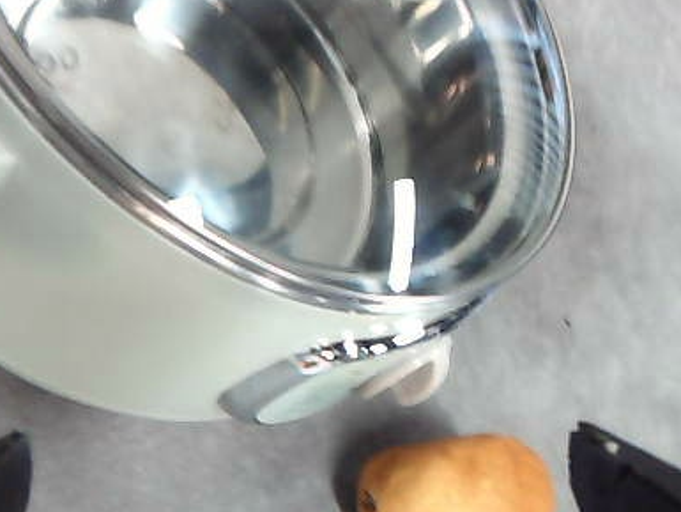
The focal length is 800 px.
Question: Looking at the image, how far left or right of the fingertips is the lid at (x=349, y=140), in cm?
Answer: 2.2 cm right.

Question: Please give the horizontal and the vertical move that line up the jaws with the pot at (x=204, y=135). Report lengths in cm.
Answer: 4.6 cm left; 0.7 cm up.

Question: Gripper-frame vertical error to the orange-brown oval potato at (x=467, y=502), in cm?
Answer: 13.4 cm down.

